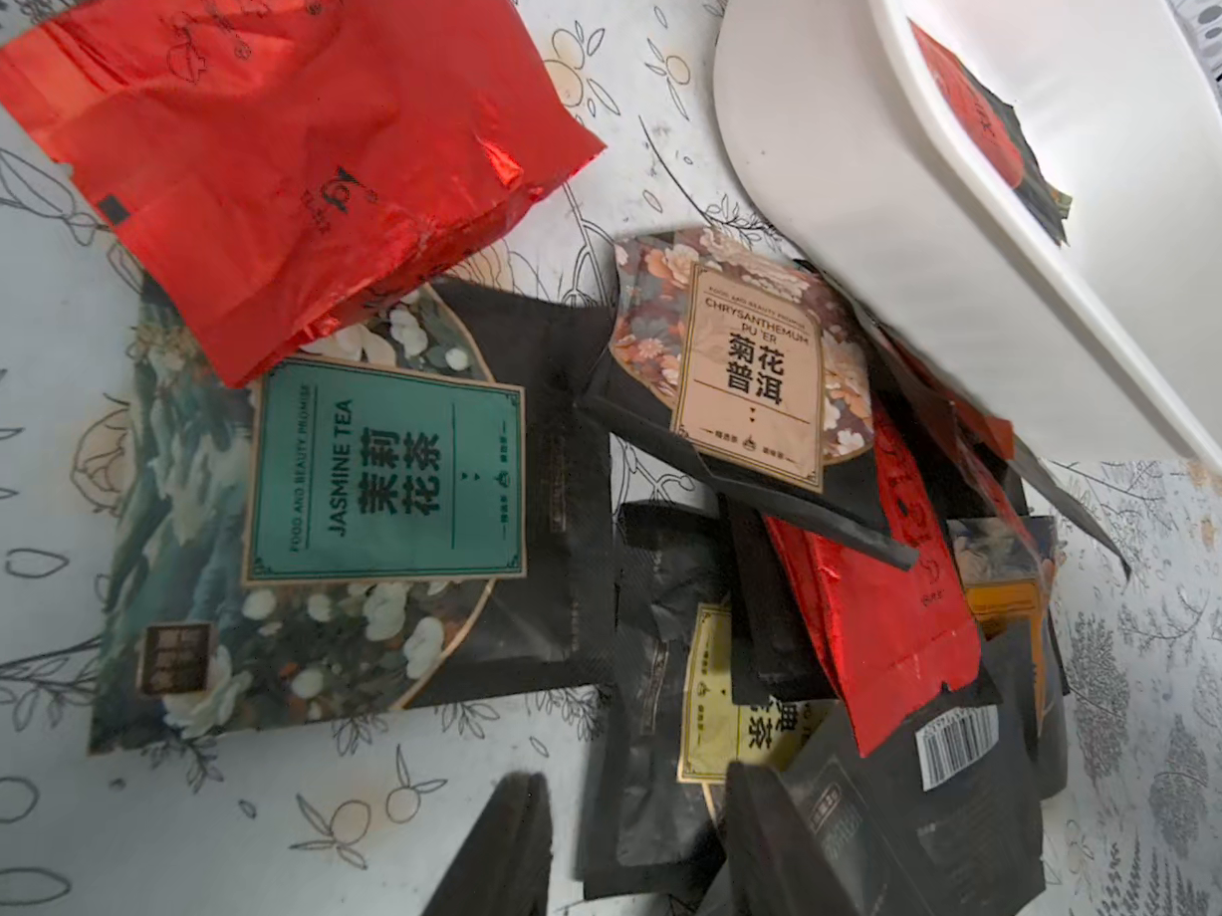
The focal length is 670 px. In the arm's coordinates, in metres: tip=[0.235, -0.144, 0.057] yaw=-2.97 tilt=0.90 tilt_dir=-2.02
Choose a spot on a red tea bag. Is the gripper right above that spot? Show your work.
Red tea bag: at (301, 112)
Where the gripper would land: (485, 736)
Gap right in the picture ≈ -0.047 m
Gap up in the picture ≈ 0.097 m
Picture right, in the arm's axes = (cos(yaw), sin(yaw)) = (cos(-2.97), sin(-2.97)) = (-0.985, -0.171)
Picture up, in the arm's axes = (-sin(yaw), cos(yaw)) = (0.171, -0.985)
Move = gap right × picture right + gap up × picture up = -0.047 × (-0.985, -0.171) + 0.097 × (0.171, -0.985) = (0.063, -0.088) m
Target = tip + move = (0.235, -0.144) + (0.063, -0.088) = (0.298, -0.232) m
Distance to move = √(0.063² + (-0.088)²) = 0.108 m
Lined up (within 0.02 m)? 0.108 ≥ 0.02, so no
